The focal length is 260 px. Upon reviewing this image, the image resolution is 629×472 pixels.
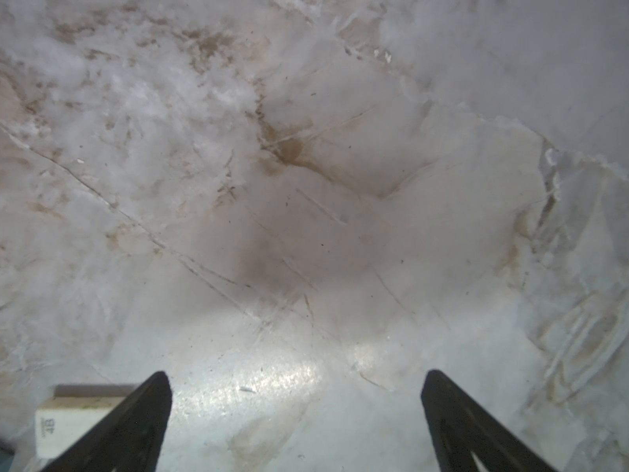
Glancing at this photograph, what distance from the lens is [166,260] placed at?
13.0 cm

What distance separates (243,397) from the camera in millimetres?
137

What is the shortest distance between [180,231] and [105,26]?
3.85 inches

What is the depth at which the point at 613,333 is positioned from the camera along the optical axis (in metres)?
0.149

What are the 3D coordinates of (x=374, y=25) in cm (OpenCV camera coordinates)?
(2.8, -9.5, 13.0)

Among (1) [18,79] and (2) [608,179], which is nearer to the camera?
(1) [18,79]

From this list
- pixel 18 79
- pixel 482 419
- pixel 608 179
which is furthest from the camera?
pixel 608 179

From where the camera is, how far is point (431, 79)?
13.3cm

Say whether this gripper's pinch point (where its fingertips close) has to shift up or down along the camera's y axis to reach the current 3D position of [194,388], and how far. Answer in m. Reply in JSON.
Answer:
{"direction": "down", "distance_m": 0.024}

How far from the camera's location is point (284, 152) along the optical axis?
0.429 ft

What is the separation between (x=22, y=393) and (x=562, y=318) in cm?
28.4

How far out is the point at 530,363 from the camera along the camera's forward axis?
14.7 cm

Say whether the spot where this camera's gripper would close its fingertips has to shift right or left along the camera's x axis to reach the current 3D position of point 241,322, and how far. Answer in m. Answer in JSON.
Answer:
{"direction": "left", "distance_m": 0.033}

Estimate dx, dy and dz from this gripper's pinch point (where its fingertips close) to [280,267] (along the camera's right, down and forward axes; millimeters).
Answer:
(-13, -35, 39)

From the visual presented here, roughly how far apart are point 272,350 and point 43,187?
13.8 centimetres

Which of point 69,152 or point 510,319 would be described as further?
point 510,319

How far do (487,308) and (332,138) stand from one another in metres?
0.114

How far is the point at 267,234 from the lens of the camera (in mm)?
133

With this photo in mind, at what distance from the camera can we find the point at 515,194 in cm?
14.0

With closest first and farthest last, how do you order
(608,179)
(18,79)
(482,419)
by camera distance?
(482,419) → (18,79) → (608,179)

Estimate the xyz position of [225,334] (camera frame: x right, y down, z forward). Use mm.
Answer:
(-47, 48, 135)

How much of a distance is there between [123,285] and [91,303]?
19 millimetres

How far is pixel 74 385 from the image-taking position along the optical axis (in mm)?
131

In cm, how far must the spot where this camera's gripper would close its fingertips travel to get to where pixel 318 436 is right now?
6.8

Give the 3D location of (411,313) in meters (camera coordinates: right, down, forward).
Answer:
(0.049, 0.037, 0.141)

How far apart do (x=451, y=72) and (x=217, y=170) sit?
0.404ft
